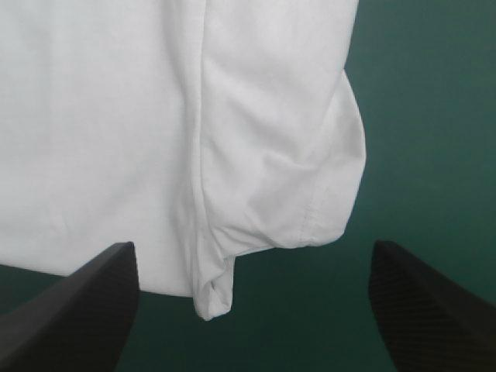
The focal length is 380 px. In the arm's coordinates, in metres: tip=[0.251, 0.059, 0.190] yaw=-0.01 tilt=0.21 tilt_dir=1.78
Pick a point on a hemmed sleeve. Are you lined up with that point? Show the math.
Hemmed sleeve: at (281, 142)
Spot straight below the gripper: (257, 196)
Error right in the image: about 0.013 m
Error up in the image: about 0.030 m
Image right, in the arm's axes = (cos(yaw), sin(yaw)) = (cos(-0.01), sin(-0.01)) = (1.000, -0.010)
Image up, in the arm's axes = (-sin(yaw), cos(yaw)) = (0.010, 1.000)
Move = error right * image right + error up * image up = 0.013 * (1.000, -0.010) + 0.030 * (0.010, 1.000) = (0.013, 0.030) m
New position = tip + move = (0.251, 0.059) + (0.013, 0.030) = (0.264, 0.089) m
Distance to move = sqrt(0.013^2 + 0.030^2) = 0.033 m
Lined up (within 0.02 m)? 0.033 >= 0.02, so no
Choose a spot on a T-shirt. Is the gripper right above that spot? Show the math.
T-shirt: at (190, 129)
Spot straight below the gripper: (257, 196)
Error right in the image: about -0.040 m
Error up in the image: about 0.038 m
Image right, in the arm's axes = (cos(yaw), sin(yaw)) = (cos(-0.01), sin(-0.01)) = (1.000, -0.010)
Image up, in the arm's axes = (-sin(yaw), cos(yaw)) = (0.010, 1.000)
Move = error right * image right + error up * image up = -0.040 * (1.000, -0.010) + 0.038 * (0.010, 1.000) = (-0.040, 0.038) m
New position = tip + move = (0.251, 0.059) + (-0.040, 0.038) = (0.211, 0.097) m
Distance to move = sqrt((-0.040)^2 + 0.038^2) = 0.055 m
Lined up (within 0.02 m)? 0.055 >= 0.02, so no
